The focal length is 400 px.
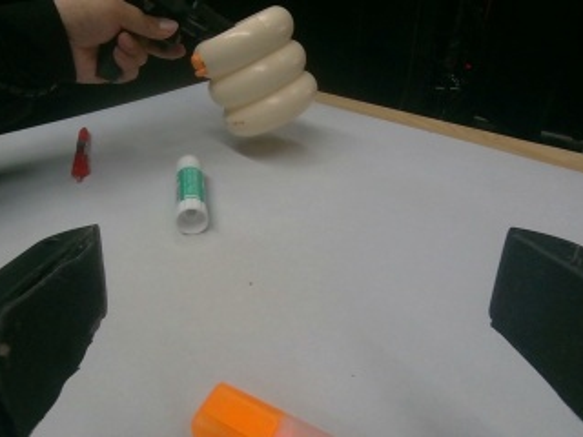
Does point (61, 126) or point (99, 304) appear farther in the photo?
point (61, 126)

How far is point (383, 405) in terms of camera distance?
0.630ft

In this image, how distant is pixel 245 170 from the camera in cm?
39.8

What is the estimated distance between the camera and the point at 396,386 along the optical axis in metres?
0.200

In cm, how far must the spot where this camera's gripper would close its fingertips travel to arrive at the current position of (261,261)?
16.9

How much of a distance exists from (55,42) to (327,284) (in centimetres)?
31.3

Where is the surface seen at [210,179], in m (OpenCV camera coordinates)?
(-0.080, -0.038, 0.382)

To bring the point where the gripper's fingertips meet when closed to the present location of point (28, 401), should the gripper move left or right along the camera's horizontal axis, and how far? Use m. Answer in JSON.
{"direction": "left", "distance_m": 0.040}

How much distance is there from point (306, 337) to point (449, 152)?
11.41 inches

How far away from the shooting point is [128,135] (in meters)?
0.478

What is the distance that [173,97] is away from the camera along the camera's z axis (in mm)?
606

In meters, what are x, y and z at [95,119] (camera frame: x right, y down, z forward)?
(-0.274, -0.139, 0.529)

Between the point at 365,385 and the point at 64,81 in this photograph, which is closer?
the point at 365,385

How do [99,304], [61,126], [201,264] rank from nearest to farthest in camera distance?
[99,304], [201,264], [61,126]

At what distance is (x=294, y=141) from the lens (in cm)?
45.8

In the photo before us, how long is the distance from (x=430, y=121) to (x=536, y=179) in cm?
21.3

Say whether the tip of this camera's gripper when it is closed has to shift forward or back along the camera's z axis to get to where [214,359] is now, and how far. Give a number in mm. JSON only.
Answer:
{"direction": "forward", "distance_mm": 98}

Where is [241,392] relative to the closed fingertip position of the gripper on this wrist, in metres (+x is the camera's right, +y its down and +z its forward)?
(-0.022, 0.073, 0.067)

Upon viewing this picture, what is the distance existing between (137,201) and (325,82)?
1.428 m

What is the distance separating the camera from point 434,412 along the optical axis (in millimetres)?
189

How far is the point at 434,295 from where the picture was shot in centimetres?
25.3

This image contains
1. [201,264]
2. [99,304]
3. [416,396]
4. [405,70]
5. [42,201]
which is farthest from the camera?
[405,70]

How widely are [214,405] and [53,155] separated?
386mm

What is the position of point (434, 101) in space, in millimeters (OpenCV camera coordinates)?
(624, -517, 1798)

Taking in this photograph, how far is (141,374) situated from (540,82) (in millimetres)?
1834

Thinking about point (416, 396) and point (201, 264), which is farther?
point (201, 264)

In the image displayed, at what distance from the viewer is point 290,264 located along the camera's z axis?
277mm
